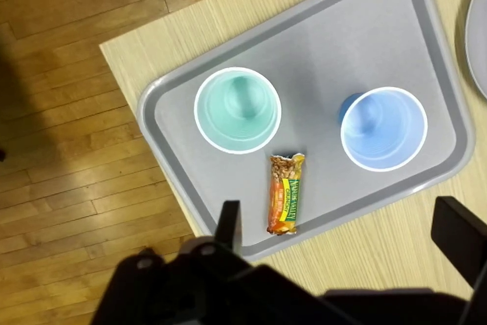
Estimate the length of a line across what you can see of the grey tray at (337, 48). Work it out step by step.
Actual size ~ 41.6 cm
Edge pixels: (168, 179), (451, 57)
Size in the image = sqrt((451 - 168)**2 + (179 - 57)**2) = 308 px
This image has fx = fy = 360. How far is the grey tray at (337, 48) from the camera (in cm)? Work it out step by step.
Depth = focal length * actual size / size in the image = 360 * 41.6 / 308 = 48.6 cm
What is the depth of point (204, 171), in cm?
52.9
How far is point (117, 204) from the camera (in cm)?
134.4
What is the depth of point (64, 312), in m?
1.51
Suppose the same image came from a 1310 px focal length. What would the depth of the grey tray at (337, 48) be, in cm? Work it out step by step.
Depth = focal length * actual size / size in the image = 1310 * 41.6 / 308 = 176.9 cm
